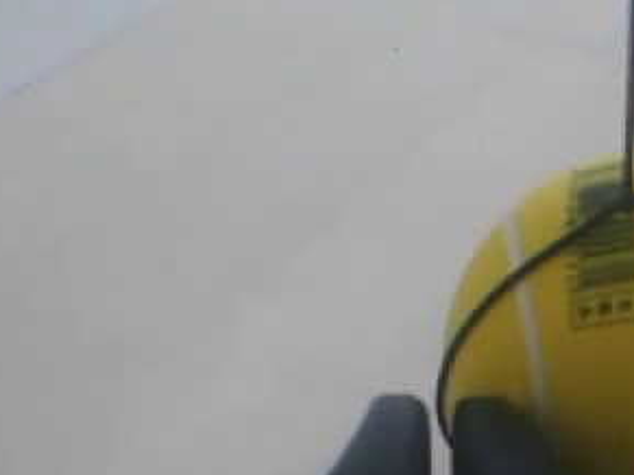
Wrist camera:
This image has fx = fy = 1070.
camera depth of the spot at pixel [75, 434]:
45.5 cm
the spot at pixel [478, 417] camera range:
10.6 cm
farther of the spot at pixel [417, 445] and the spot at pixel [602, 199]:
the spot at pixel [602, 199]
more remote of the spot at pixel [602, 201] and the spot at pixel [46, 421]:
the spot at pixel [46, 421]
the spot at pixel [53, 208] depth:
58.8 cm
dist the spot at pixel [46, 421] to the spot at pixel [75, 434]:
1.6 cm
